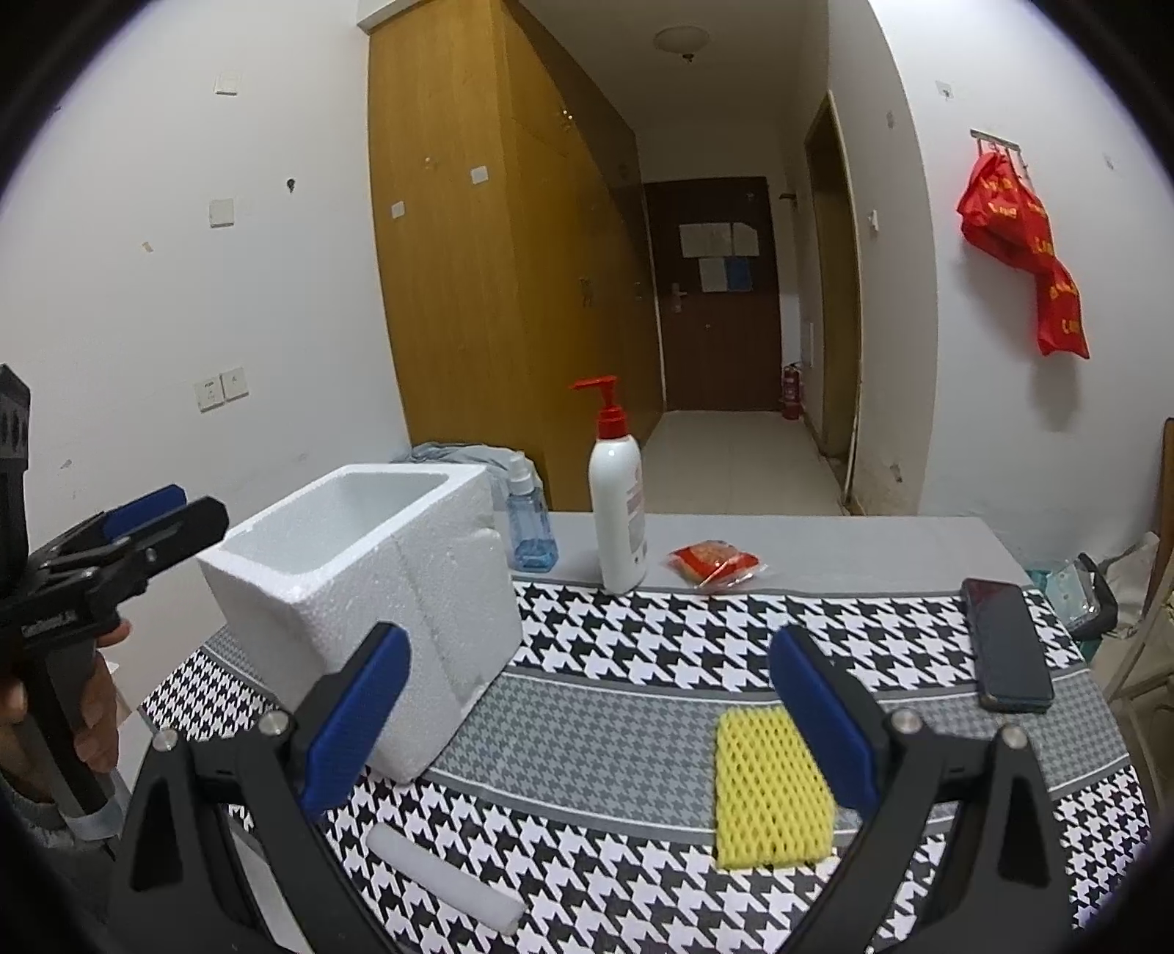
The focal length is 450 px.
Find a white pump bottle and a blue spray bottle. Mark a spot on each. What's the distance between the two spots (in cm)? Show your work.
White pump bottle: pixel (618, 505), depth ≈ 38.6 cm
Blue spray bottle: pixel (529, 525), depth ≈ 46.5 cm
Offset in the image plane ≈ 8.9 cm
Depth offset = 46.5 − 38.6 = 7.9 cm
Distance = √(offset in the image plane² + depth offset²) = √(8.9² + 7.9²) = 11.9 cm
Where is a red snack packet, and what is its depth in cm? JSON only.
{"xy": [716, 565], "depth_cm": 40.6}
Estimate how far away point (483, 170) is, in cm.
116.8
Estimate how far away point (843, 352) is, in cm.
227.1
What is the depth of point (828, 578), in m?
0.392
